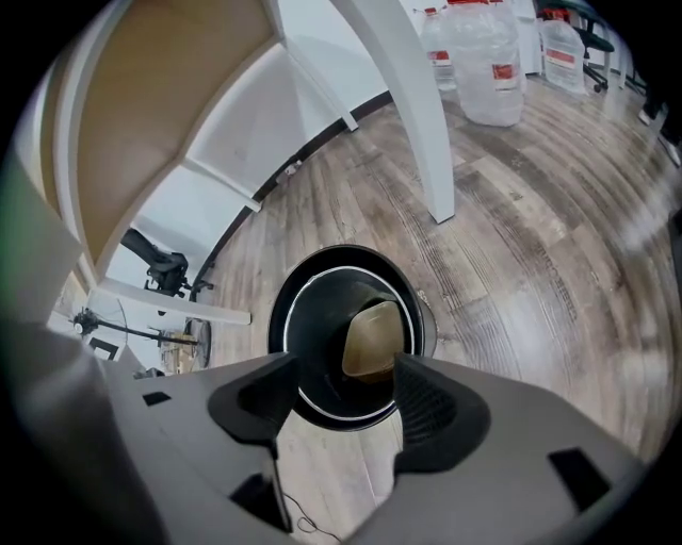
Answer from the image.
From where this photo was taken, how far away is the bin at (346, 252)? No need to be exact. 23 cm
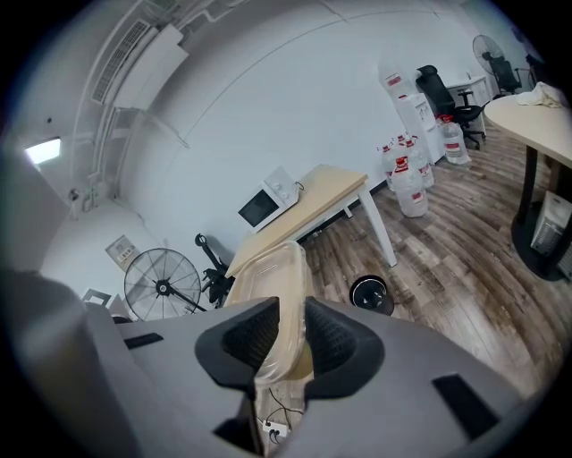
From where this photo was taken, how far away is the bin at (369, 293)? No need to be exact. 86 cm
